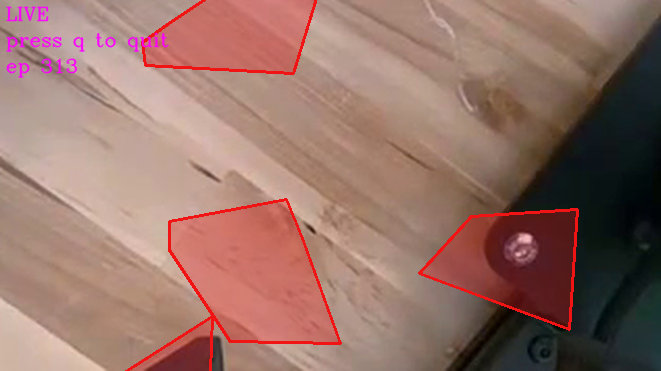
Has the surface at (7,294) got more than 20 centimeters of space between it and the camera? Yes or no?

Yes

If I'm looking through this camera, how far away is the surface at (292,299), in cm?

Around 23.4 centimeters

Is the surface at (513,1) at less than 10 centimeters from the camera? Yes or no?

No

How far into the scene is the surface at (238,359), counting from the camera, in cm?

Around 23.8 centimeters

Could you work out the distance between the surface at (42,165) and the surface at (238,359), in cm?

Around 9.6 centimeters

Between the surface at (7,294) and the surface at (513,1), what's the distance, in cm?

Around 20.1 centimeters

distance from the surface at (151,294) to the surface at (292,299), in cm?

Around 5.1 centimeters

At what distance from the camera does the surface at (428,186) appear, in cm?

Around 22.6 centimeters

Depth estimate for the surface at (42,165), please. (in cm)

Around 23.3 centimeters

